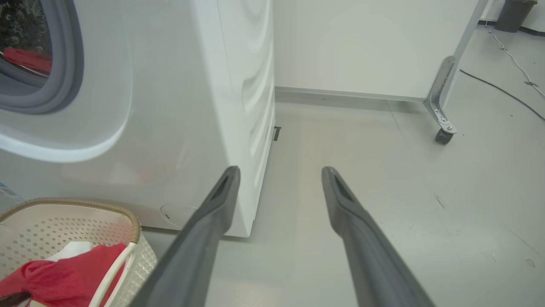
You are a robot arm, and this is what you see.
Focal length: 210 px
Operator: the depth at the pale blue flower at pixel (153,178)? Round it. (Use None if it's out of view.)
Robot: None
Operator: Of the point at (201,50) and the basket at pixel (85,213), which one is farther from the camera? (Use None if it's out of view.)
Robot: The basket at pixel (85,213).
Operator: Measure how far the grey floor at pixel (426,213) and the point at (380,209) are from each other. A rough figure will do. (Use None if it's out of view.)
Robot: Approximately 105 millimetres.
Operator: How far is the point at (78,208) from me, looking through this camera? A rough figure will do.
Robot: Approximately 349 millimetres.
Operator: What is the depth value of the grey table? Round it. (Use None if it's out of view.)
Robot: None
Operator: Quick one: depth of the caster? A rough figure will do. (Use None if it's out of view.)
Robot: Approximately 644 millimetres.
